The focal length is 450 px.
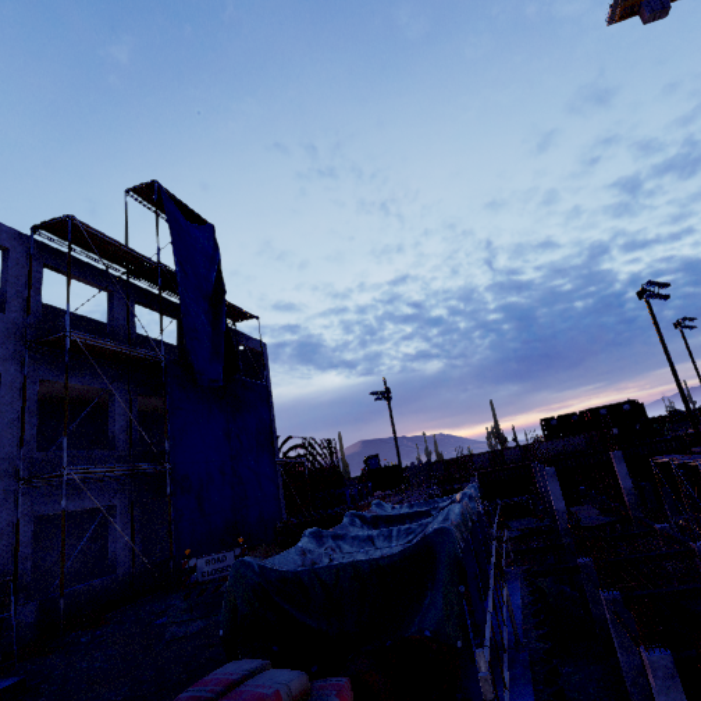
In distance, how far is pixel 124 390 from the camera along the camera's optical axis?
1759 centimetres

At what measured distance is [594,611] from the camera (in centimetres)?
1984

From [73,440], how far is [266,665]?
19885 mm

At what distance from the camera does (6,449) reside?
1312 cm

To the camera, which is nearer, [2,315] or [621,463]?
[2,315]

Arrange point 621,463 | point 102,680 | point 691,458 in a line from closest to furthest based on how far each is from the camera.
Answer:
point 102,680, point 691,458, point 621,463

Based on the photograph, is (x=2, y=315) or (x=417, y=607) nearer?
(x=417, y=607)

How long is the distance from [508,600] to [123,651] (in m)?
7.77

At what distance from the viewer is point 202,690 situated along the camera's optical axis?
9.82 ft

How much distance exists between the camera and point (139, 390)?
18.3 m

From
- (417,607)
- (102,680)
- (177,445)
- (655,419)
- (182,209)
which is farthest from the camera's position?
(655,419)

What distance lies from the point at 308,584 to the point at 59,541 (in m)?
18.1

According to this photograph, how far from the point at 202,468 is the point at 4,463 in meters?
6.41

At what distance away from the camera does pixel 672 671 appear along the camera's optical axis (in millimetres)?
10902

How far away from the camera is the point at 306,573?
461 cm

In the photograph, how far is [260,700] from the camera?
2690 millimetres

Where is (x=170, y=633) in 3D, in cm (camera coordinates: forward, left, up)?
(998, 378, -599)

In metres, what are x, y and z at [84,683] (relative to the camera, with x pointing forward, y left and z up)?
(8.06, 4.45, -5.59)

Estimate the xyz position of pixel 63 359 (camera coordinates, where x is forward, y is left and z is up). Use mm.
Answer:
(15421, 9407, -257)

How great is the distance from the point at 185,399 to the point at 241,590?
1435 centimetres

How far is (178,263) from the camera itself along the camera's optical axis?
1922 centimetres

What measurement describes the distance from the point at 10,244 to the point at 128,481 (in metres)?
8.76
